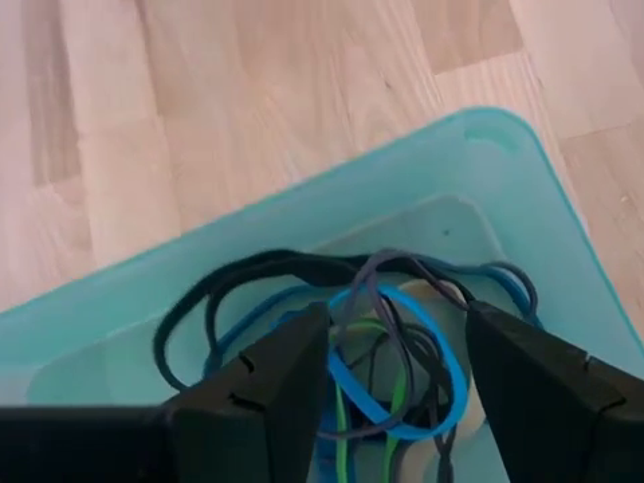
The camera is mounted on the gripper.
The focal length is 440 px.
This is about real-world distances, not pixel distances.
direct distance the spot at (294, 200)–the spot at (48, 27) = 17.6 centimetres
depth at the spot at (633, 290) = 18.2 centimetres
camera range to the spot at (48, 27) = 25.6 centimetres
the spot at (294, 200) distance to camera = 21.5 centimetres
the spot at (565, 36) distance to camera = 20.8 centimetres
sensor-to-spot at (271, 138) distance = 22.3 centimetres
the spot at (44, 294) depth from viewpoint = 22.7 centimetres
the spot at (565, 36) distance from the spot at (52, 57) = 27.2 centimetres
